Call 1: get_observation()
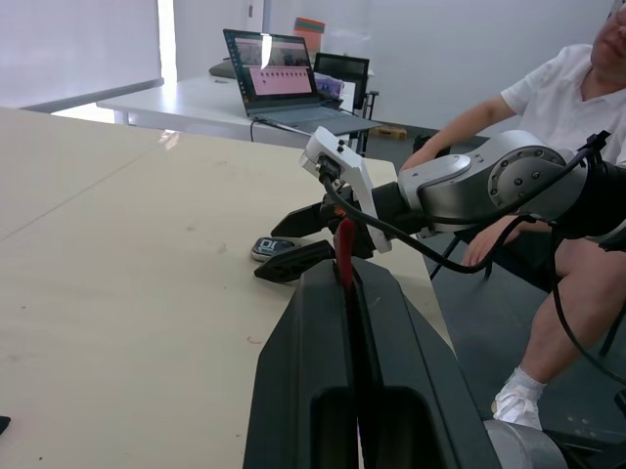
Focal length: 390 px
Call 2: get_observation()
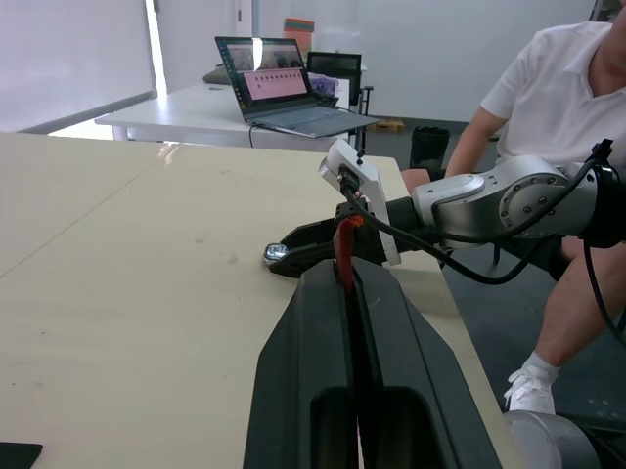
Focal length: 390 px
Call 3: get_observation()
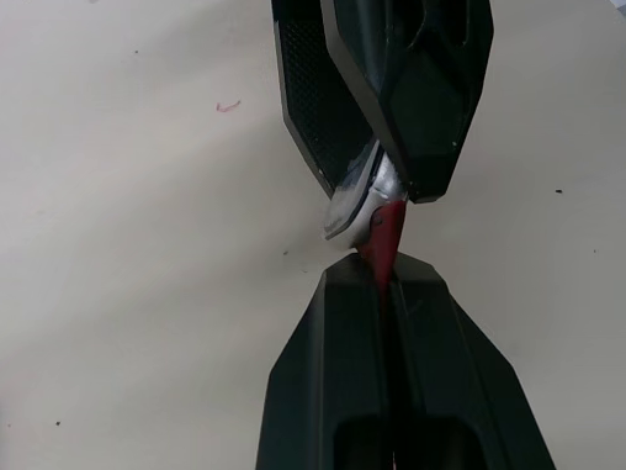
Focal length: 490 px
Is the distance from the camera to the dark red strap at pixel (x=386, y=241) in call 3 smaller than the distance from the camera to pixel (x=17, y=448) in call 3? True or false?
True

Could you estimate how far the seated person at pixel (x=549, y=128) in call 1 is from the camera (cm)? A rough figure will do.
Depth: 96 cm.

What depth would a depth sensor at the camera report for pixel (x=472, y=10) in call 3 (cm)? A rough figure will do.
Maybe 8 cm.

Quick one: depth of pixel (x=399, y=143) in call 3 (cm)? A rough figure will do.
Its depth is about 8 cm.

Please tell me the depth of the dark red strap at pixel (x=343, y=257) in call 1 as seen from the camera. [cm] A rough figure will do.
Close to 8 cm.

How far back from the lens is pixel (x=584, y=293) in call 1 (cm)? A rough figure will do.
89 cm, roughly.

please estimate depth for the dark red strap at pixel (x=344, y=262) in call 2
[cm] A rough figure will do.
Somewhere near 8 cm.

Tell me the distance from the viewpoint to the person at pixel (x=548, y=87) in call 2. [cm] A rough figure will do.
Approximately 93 cm.

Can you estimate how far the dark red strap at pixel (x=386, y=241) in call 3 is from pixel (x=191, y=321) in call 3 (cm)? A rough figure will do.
Roughly 10 cm.

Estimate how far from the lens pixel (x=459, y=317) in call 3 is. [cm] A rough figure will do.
7 cm from the camera.

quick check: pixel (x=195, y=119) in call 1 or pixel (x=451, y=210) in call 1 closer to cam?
The closer one is pixel (x=451, y=210) in call 1.

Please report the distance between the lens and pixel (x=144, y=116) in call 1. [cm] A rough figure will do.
Roughly 98 cm from the viewpoint.

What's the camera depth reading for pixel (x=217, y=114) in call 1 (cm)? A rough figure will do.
Roughly 103 cm.

